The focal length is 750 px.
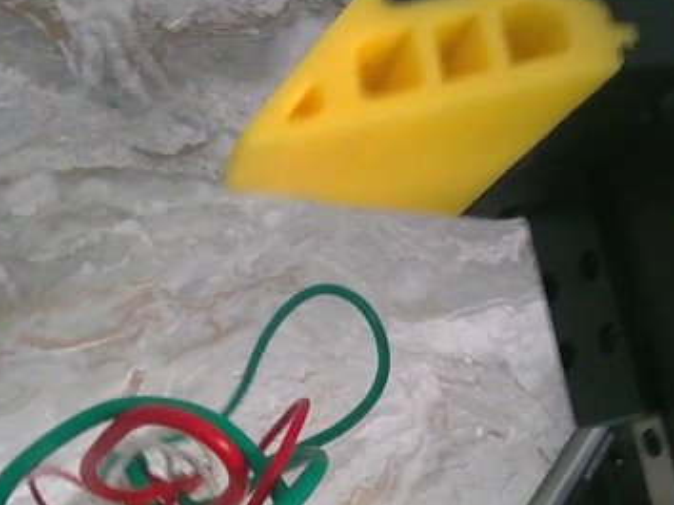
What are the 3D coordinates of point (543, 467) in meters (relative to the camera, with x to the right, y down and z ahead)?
(0.124, 0.129, 0.441)

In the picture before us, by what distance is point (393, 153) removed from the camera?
0.130 metres

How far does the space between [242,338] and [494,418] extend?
167 mm

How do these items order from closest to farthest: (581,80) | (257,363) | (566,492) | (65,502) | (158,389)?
1. (581,80)
2. (65,502)
3. (158,389)
4. (257,363)
5. (566,492)

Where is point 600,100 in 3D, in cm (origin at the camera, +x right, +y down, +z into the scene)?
(4.3, -2.5, 12.7)

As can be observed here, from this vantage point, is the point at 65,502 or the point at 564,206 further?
the point at 65,502

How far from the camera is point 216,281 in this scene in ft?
1.143

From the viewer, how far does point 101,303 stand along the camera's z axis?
312 mm

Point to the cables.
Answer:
(155,486)

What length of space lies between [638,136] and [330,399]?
0.247 metres

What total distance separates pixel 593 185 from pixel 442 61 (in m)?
0.049

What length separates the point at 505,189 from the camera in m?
0.158

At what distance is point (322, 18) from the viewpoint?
1.460 ft

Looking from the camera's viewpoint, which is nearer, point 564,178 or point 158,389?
point 564,178

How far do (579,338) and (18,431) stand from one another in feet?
0.705

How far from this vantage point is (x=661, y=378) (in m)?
0.141

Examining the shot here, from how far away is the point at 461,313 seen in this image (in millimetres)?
440

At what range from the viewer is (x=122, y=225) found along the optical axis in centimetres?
32.9
